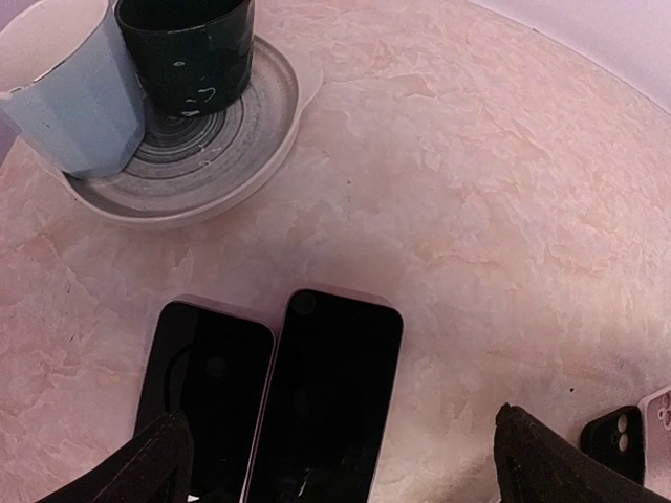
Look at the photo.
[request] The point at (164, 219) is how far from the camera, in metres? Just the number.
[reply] 0.199
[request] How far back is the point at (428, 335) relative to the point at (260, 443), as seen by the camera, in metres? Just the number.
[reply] 0.043
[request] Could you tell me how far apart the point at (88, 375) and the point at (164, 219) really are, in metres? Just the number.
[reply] 0.111
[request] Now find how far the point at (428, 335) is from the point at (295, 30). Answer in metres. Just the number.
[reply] 0.285
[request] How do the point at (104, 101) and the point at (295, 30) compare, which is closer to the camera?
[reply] point at (104, 101)
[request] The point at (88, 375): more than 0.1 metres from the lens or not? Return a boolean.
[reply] True
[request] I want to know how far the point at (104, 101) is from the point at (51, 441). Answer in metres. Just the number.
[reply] 0.211
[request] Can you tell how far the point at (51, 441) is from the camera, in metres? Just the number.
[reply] 0.167
